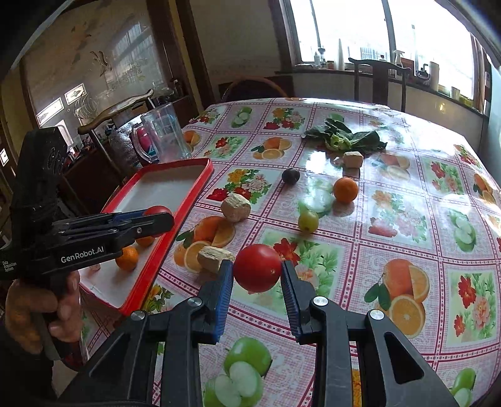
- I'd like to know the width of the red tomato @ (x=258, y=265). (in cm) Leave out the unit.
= 2.9
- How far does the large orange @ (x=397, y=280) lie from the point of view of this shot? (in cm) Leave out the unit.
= 15.6
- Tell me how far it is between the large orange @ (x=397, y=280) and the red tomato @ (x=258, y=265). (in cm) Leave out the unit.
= 16.2
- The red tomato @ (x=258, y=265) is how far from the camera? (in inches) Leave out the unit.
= 4.3
